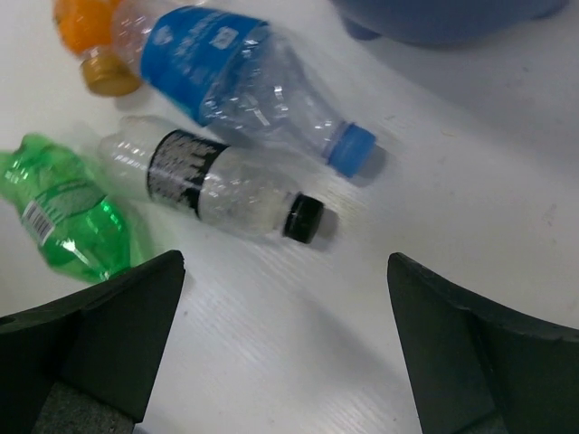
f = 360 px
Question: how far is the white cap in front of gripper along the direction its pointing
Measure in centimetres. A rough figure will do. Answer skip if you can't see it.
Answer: skip

